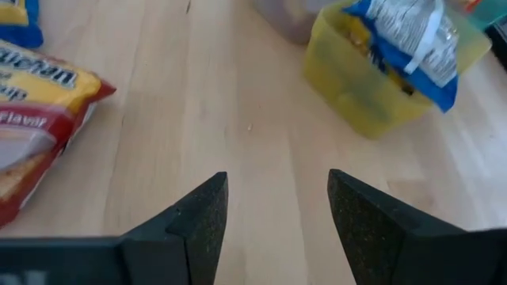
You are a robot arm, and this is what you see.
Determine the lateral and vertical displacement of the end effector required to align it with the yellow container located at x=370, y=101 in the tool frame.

right 0.096 meters, up 0.009 meters

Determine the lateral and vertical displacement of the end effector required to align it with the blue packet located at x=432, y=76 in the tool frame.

right 0.134 meters, up 0.033 meters

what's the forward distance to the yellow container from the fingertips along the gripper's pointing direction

approx. 0.135 meters

